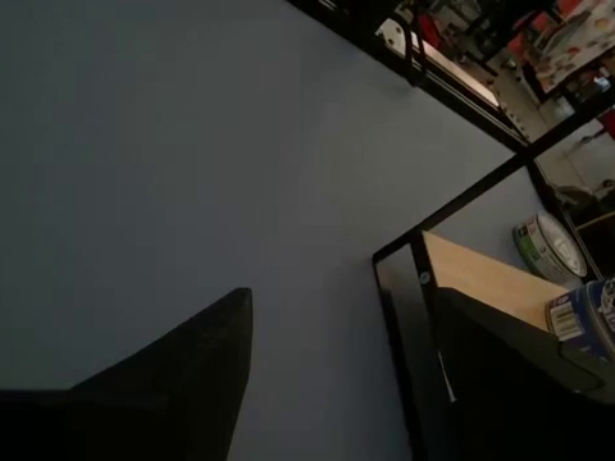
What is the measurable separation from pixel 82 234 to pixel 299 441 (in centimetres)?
13.5

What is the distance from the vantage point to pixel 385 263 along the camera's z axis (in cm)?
30.2

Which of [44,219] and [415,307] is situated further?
[415,307]

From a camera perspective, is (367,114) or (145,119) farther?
(367,114)

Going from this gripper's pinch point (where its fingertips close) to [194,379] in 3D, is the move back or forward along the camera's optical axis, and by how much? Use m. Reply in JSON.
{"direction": "back", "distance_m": 0.045}

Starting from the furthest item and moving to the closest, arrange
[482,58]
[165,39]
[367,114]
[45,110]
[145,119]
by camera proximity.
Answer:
[482,58], [367,114], [165,39], [145,119], [45,110]

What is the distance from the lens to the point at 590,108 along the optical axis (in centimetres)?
20.2

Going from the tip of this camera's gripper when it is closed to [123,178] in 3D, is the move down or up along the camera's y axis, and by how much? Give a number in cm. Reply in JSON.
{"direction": "up", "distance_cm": 4.5}

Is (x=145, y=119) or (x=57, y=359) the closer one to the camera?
(x=57, y=359)

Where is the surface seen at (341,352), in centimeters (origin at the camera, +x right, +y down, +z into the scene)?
(1.9, 6.9, 23.4)

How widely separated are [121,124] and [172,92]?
5.0 centimetres

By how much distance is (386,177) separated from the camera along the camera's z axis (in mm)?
368

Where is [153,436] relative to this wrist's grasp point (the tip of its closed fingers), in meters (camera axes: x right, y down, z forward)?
(-0.029, 0.007, -0.057)

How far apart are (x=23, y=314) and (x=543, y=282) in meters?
0.363

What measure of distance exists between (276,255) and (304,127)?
5.13 inches

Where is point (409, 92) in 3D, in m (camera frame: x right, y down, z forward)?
(0.124, -0.168, 0.509)

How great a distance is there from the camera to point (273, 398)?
19.5cm

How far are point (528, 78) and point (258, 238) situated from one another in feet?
20.823

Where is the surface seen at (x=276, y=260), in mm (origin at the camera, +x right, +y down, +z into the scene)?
(-18, 17, 240)

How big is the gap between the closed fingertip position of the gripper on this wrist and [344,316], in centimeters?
14.5

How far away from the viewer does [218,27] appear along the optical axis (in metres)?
0.327

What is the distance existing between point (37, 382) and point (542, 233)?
47.4 cm

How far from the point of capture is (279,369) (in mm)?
205

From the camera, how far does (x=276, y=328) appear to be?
0.708 feet

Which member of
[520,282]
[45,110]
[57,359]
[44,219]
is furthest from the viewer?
[520,282]

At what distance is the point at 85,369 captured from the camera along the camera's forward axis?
15.4cm

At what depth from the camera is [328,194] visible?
11.97 inches
